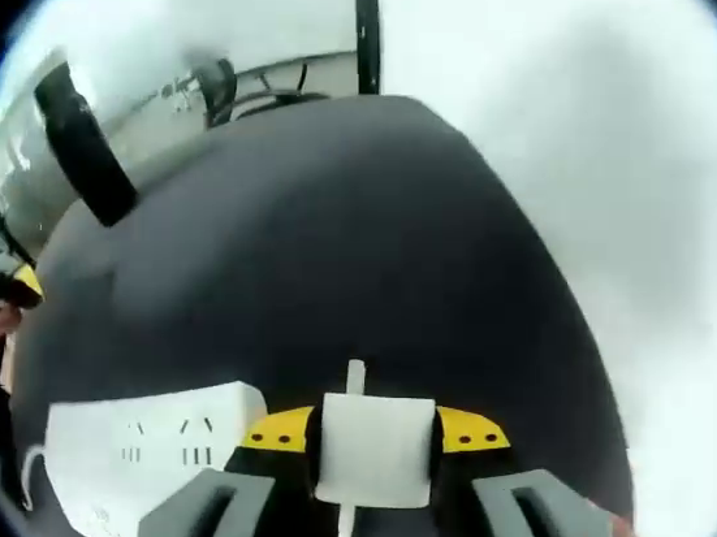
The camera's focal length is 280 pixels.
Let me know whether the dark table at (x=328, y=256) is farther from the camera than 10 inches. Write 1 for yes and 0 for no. 0
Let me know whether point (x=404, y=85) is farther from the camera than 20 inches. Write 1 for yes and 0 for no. 0
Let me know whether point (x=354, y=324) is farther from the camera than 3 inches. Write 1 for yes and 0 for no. 1
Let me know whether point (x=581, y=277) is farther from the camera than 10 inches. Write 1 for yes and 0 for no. 0
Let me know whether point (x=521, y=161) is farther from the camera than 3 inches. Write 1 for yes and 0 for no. 1
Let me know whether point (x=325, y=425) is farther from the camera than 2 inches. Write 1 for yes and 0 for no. 1
